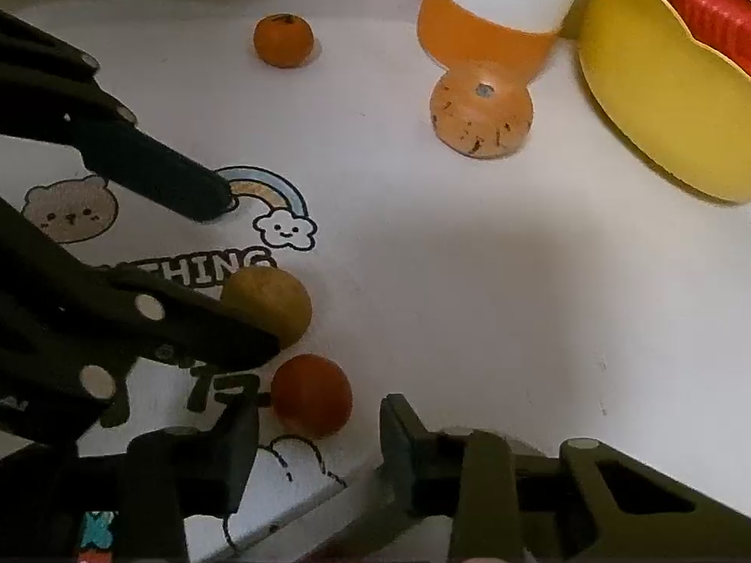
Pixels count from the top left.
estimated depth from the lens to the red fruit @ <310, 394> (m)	0.161
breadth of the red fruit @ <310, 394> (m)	0.025
